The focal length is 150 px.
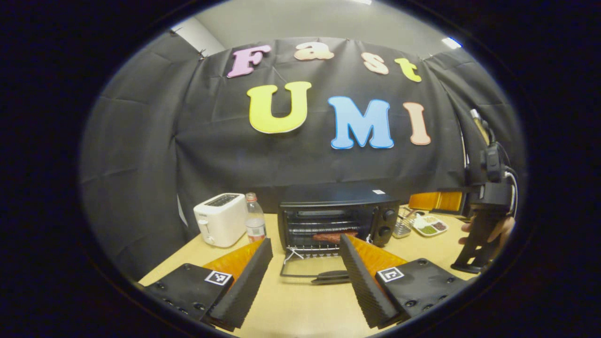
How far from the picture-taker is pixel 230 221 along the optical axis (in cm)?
48.2

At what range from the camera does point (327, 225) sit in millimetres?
545

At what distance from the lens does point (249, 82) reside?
2.394 feet

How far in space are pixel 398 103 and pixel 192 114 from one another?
1.329m

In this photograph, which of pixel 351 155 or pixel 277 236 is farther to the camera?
pixel 351 155

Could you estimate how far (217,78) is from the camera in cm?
73.2

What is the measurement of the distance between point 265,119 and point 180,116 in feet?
2.101

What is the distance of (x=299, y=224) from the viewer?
554 millimetres

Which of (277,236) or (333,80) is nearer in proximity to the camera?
(277,236)

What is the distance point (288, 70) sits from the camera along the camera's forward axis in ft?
2.386

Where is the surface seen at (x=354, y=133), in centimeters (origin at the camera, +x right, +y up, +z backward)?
(28.4, 23.1, -73.0)

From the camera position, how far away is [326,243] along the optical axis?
0.442 metres

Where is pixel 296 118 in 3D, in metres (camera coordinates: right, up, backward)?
(-0.019, 0.310, -0.720)

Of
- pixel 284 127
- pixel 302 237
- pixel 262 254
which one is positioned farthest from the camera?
pixel 284 127

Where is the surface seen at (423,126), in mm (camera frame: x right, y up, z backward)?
(820, 347, -708)

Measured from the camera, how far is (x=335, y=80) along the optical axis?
2.370 feet

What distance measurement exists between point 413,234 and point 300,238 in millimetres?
468

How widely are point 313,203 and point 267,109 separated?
61.3cm

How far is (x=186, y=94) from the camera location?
697 mm

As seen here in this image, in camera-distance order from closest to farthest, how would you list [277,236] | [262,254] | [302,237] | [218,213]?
[262,254], [218,213], [302,237], [277,236]

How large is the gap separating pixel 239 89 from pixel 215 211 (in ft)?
2.561

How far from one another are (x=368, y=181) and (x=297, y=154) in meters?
0.408

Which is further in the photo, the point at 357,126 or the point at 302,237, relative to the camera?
the point at 357,126
